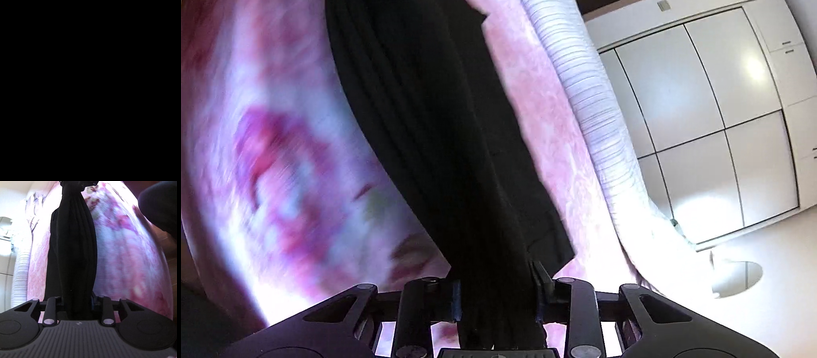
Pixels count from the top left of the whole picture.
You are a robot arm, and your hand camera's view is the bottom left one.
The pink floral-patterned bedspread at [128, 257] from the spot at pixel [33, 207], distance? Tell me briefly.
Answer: Around 1179 mm, point to point.
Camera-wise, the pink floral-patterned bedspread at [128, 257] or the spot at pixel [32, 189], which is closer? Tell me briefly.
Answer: Looks like the pink floral-patterned bedspread at [128, 257].
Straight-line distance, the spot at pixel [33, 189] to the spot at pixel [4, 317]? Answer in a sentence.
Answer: It's about 1444 mm.
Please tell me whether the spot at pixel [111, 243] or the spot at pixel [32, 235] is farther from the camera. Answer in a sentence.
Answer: The spot at pixel [32, 235] is the farther one.
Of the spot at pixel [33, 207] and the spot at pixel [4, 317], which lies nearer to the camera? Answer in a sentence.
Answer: That would be the spot at pixel [4, 317].
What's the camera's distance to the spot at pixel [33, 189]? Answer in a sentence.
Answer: It's 835 mm away.
